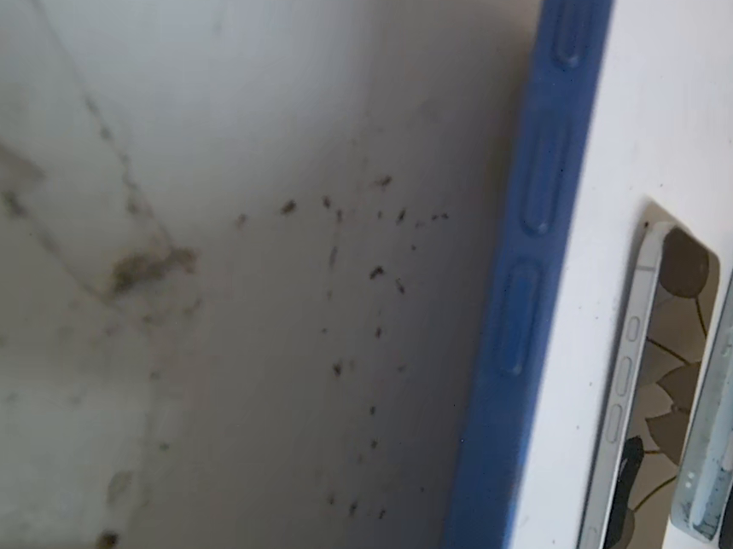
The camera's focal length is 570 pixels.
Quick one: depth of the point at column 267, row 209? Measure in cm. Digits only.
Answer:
8.2
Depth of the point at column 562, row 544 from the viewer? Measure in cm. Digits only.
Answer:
15.9
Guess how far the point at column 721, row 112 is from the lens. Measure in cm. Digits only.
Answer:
21.9
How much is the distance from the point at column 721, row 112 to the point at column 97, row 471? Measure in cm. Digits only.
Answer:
24.6
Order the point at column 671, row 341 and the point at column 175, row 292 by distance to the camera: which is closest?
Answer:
point at column 175, row 292
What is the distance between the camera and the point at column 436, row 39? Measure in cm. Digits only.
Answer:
10.0
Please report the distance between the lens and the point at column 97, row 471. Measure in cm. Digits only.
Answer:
7.1
